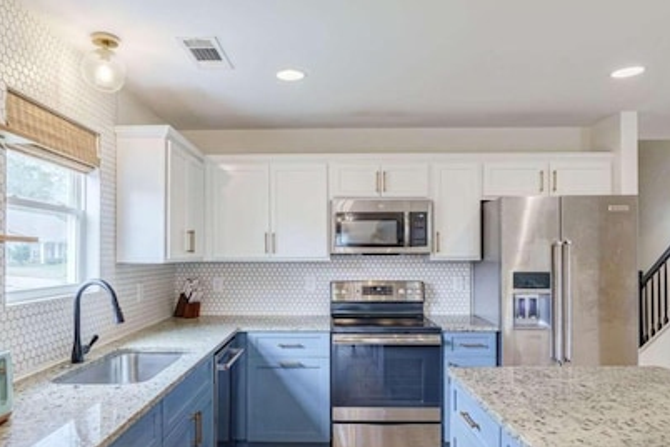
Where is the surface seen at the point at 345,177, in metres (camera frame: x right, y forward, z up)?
(0.08, 3.63, 0.35)

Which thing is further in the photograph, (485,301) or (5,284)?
(485,301)

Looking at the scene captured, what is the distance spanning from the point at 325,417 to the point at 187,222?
1.68 metres

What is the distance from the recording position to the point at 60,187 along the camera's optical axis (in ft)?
7.92

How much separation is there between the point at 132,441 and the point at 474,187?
2965 mm

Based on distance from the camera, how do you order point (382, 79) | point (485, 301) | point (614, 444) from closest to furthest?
point (614, 444)
point (382, 79)
point (485, 301)

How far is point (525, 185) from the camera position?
12.0 feet

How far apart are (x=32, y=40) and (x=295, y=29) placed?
1.18 m

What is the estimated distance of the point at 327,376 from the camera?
3.22 m

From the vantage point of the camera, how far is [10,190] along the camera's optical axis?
197 cm

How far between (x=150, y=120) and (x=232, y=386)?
202 centimetres

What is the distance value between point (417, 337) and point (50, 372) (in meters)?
2.24

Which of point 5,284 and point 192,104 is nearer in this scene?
point 5,284

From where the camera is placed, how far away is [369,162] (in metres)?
3.64

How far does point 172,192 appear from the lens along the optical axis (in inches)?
113

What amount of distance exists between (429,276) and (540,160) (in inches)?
48.9

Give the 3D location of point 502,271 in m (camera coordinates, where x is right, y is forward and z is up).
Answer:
(1.16, 3.22, -0.34)

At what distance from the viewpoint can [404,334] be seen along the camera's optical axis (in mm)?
3236

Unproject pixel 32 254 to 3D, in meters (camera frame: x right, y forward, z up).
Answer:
(-1.42, 2.09, -0.15)

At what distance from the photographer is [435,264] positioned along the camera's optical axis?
12.7ft

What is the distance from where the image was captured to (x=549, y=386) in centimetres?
177

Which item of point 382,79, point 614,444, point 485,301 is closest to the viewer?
point 614,444

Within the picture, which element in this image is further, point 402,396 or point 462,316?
point 462,316
